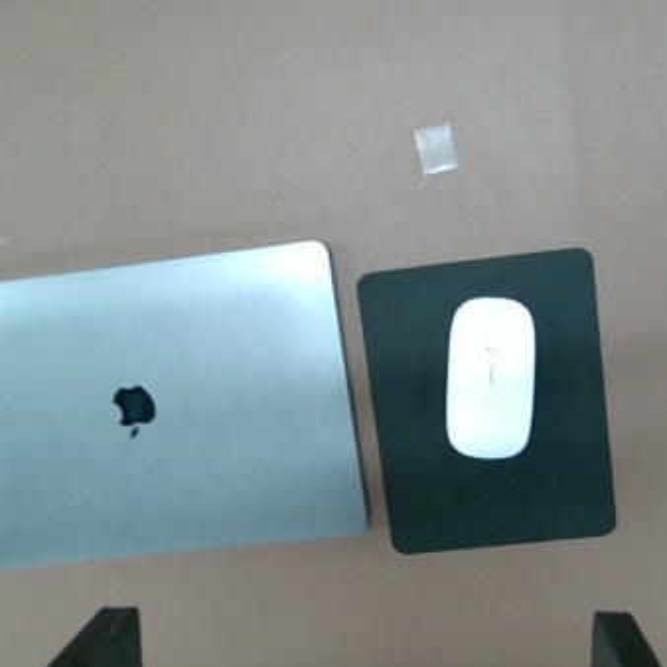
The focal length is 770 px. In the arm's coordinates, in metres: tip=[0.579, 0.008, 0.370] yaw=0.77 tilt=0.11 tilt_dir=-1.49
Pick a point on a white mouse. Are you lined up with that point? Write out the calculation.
White mouse: pixel (492, 330)
Spot straight below the gripper: (441, 334)
Offset right in the image: about 0.035 m
Offset up in the image: about 0.003 m
Image right, in the arm's axes = (cos(yaw), sin(yaw)) = (cos(0.77), sin(0.77)) = (0.718, 0.696)
Image up, in the arm's axes = (-sin(yaw), cos(yaw)) = (-0.696, 0.718)
Move = offset right * image right + offset up * image up = 0.035 * (0.718, 0.696) + 0.003 * (-0.696, 0.718) = (0.023, 0.027) m
New position = tip + move = (0.579, 0.008) + (0.023, 0.027) = (0.602, 0.035) m
Distance to move = sqrt(0.023^2 + 0.027^2) = 0.035 m
Lined up (within 0.02 m)? 0.035 >= 0.02, so no
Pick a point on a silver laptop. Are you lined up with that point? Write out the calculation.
Silver laptop: pixel (154, 405)
Spot straight below the gripper: (441, 334)
Offset right in the image: about -0.206 m
Offset up in the image: about -0.049 m
Image right, in the arm's axes = (cos(yaw), sin(yaw)) = (cos(0.77), sin(0.77)) = (0.718, 0.696)
Image up, in the arm's axes = (-sin(yaw), cos(yaw)) = (-0.696, 0.718)
Move = offset right * image right + offset up * image up = -0.206 * (0.718, 0.696) + (-0.049) * (-0.696, 0.718) = (-0.114, -0.179) m
New position = tip + move = (0.579, 0.008) + (-0.114, -0.179) = (0.465, -0.171) m
Distance to move = sqrt((-0.114)^2 + (-0.179)^2) = 0.212 m
Lined up (within 0.02 m)? 0.212 >= 0.02, so no
